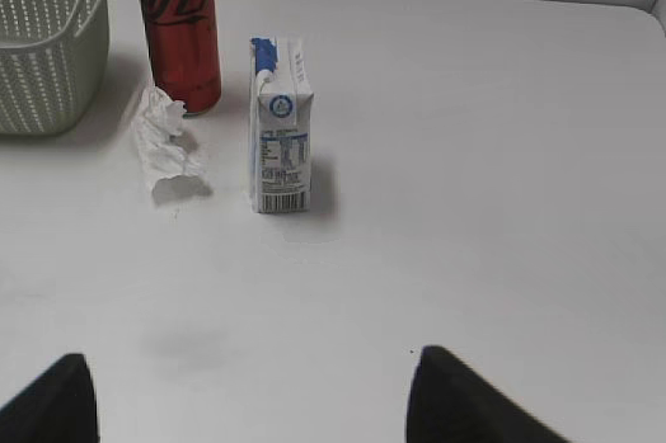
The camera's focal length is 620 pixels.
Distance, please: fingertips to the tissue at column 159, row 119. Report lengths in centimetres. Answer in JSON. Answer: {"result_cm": 39.1}
